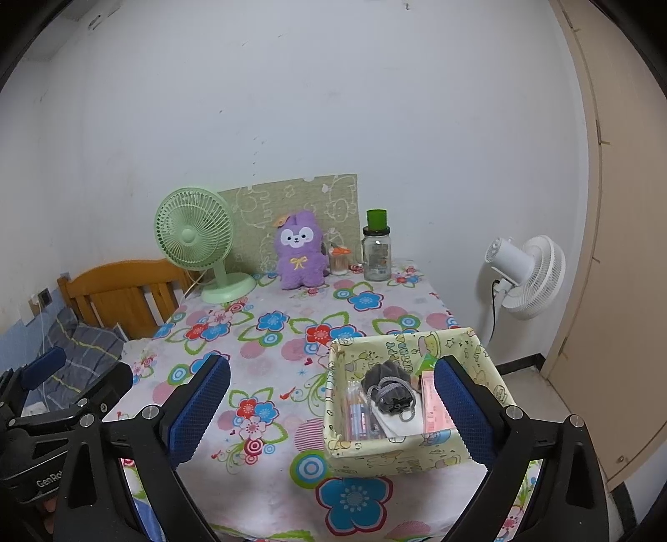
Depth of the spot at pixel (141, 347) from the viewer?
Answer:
0.608 m
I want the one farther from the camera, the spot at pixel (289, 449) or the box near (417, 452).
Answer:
The spot at pixel (289, 449)
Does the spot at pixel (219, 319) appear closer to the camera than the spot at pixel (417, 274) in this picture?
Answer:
Yes
